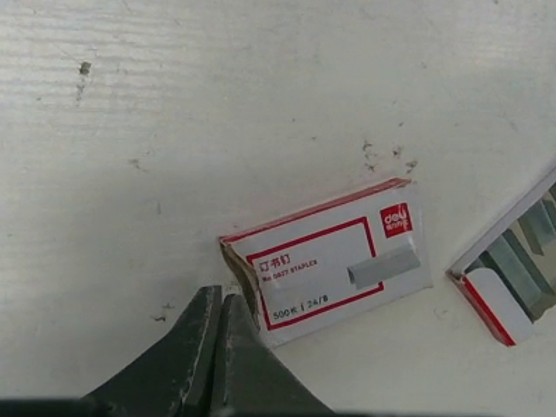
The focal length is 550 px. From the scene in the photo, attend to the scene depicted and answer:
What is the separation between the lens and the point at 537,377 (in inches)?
9.03

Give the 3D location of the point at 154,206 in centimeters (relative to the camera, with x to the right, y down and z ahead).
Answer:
(-3.9, -0.1, 17.3)

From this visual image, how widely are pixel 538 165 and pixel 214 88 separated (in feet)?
0.42

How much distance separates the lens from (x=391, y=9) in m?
0.19

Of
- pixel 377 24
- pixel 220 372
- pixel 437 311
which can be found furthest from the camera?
pixel 437 311

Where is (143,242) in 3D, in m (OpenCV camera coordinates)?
(-0.043, 0.011, 0.174)

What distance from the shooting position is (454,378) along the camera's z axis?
21.7 centimetres

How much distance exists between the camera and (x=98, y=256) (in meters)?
0.17

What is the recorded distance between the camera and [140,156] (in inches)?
6.71

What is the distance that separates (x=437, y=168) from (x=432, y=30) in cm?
4.8

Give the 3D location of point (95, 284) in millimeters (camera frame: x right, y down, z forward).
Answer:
(-58, 24, 170)

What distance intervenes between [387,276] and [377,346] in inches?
1.27

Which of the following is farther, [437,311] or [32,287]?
[437,311]

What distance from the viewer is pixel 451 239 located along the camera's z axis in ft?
0.69

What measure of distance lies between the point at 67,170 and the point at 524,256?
166 mm

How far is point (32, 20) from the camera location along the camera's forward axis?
0.16 meters

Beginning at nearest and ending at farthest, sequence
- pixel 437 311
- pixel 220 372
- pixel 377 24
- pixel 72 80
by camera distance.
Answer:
pixel 220 372 < pixel 72 80 < pixel 377 24 < pixel 437 311

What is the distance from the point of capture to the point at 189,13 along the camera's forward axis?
171 mm

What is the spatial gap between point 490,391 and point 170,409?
0.19m

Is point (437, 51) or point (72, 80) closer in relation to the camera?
point (72, 80)

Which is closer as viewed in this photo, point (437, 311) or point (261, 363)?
point (261, 363)

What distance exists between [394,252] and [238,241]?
54mm

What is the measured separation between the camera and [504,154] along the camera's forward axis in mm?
212
